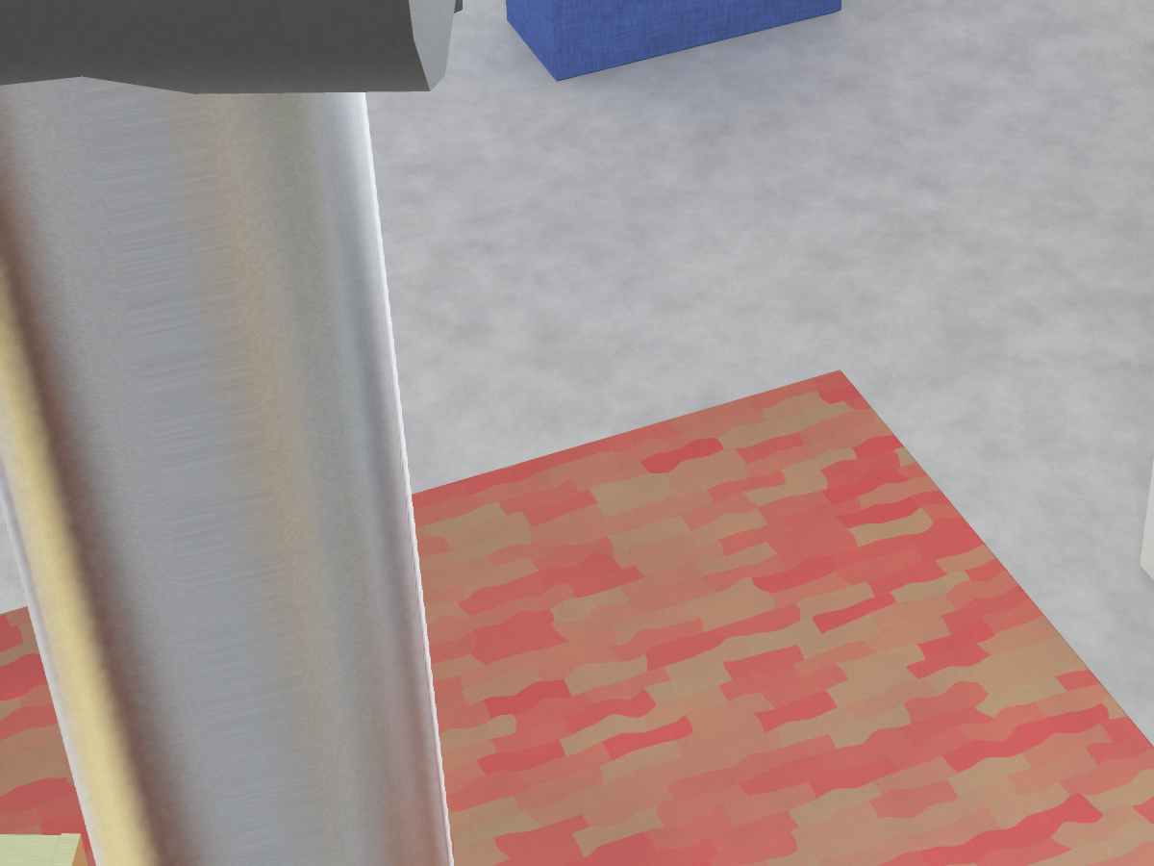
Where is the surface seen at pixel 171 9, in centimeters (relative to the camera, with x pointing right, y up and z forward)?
(-6.1, 6.3, 39.2)

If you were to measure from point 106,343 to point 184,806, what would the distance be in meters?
0.127

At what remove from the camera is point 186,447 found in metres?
0.469

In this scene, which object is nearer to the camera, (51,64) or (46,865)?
(51,64)

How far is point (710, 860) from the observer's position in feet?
3.897

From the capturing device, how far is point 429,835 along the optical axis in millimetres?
587

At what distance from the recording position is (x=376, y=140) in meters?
3.361

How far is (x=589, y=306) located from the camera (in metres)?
3.063

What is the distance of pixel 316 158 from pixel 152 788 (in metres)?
0.156

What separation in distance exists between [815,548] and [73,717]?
2.768ft

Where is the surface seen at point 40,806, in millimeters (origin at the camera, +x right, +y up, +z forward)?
(-251, -175, 1229)

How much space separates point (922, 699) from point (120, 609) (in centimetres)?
81.0

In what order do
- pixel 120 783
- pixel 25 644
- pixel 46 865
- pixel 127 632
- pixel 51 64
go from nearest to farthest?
pixel 51 64 → pixel 127 632 → pixel 120 783 → pixel 46 865 → pixel 25 644

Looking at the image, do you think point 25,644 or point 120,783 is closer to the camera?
point 120,783

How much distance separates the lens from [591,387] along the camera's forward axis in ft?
9.655

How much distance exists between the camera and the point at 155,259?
0.440m

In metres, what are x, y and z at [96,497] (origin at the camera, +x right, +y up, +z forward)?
(-0.088, -0.012, 0.479)

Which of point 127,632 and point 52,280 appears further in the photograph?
point 127,632

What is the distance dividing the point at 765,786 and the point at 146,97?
0.848m

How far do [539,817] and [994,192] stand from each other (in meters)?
2.127

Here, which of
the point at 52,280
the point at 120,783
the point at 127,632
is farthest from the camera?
the point at 120,783

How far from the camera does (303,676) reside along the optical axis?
0.517 metres

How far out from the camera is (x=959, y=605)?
131.4 cm
